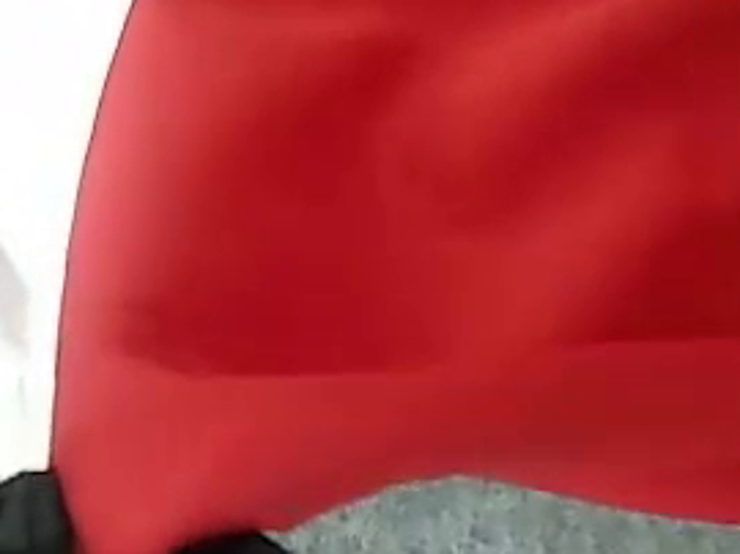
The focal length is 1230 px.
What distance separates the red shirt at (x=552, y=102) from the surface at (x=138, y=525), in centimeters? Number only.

9.1

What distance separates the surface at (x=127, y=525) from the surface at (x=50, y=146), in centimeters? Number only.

13.4

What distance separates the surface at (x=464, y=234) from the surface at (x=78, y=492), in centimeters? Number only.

7.2

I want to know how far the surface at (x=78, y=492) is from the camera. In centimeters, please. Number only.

13.0

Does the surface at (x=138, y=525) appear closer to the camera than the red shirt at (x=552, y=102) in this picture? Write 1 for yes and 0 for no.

1

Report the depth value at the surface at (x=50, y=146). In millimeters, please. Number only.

244

